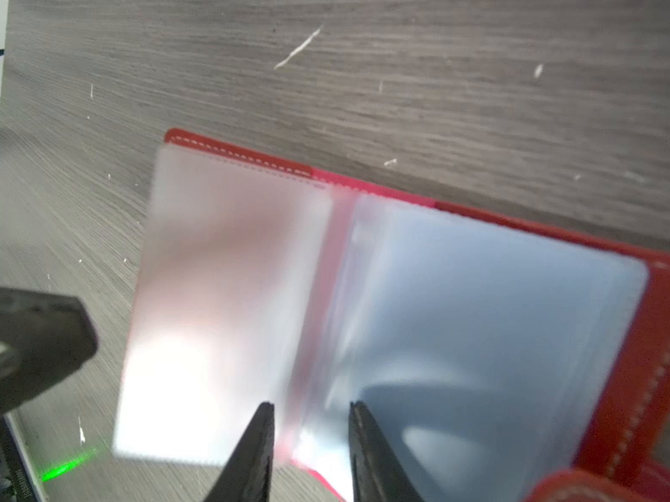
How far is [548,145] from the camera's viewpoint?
7.7 centimetres

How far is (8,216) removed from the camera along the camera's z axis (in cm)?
31.0

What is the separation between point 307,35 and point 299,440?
0.147 m

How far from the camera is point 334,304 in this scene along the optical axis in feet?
0.334

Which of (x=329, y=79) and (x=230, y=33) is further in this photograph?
(x=230, y=33)

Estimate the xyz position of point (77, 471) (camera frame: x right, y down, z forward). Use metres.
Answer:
(-0.205, 0.164, 0.212)

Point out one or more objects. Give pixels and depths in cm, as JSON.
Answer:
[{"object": "card holder", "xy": [651, 348], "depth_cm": 6.9}]

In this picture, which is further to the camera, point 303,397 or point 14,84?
point 14,84

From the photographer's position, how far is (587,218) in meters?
0.074

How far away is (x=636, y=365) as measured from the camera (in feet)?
0.229

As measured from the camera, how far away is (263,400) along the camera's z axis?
0.108 meters

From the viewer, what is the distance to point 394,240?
9.1cm

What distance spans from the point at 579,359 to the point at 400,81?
3.44 inches

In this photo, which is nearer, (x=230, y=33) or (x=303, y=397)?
(x=303, y=397)

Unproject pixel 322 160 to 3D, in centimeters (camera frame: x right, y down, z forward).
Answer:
(-0.5, -3.2, 10.8)

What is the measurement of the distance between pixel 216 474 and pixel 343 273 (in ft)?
0.394

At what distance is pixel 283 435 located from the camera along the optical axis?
0.109m

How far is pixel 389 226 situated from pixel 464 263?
2.4 centimetres
